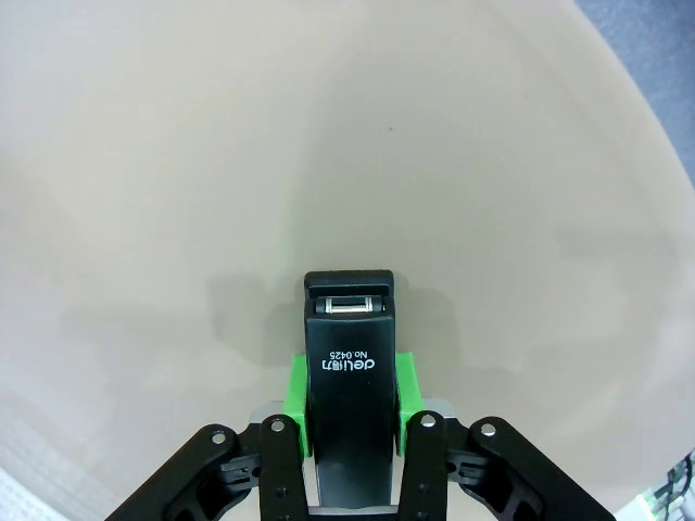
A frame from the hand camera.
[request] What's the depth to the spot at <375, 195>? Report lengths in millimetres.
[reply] About 133 millimetres from the camera.
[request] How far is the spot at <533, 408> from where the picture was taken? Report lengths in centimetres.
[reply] 17.3 centimetres, roughly.
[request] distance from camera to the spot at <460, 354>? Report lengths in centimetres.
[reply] 15.9 centimetres, roughly.
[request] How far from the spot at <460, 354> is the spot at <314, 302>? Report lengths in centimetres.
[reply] That's roughly 7.4 centimetres.
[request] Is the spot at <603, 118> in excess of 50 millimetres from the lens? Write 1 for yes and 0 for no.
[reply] 1
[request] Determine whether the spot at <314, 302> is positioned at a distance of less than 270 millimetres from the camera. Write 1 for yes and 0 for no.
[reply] 1
